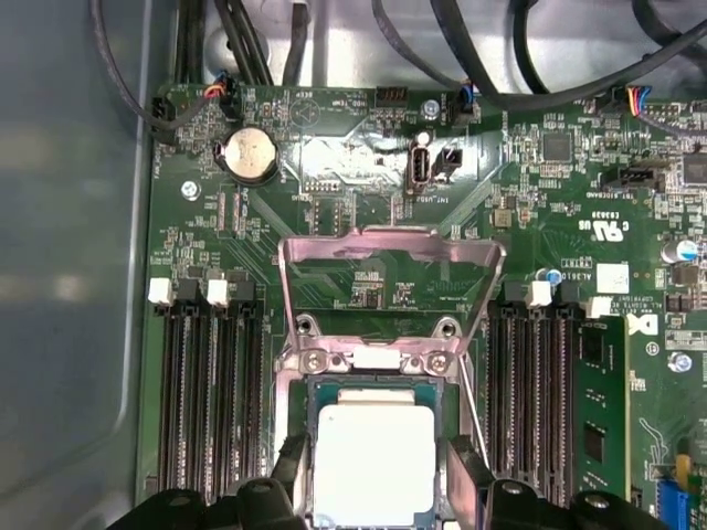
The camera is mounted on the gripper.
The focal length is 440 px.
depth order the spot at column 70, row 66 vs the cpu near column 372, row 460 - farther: The cpu near column 372, row 460
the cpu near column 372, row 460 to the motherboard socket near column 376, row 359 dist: 1.4 inches
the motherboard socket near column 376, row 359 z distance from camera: 6.5 inches
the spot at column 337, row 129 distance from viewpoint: 6.9 inches
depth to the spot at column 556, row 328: 6.6 inches
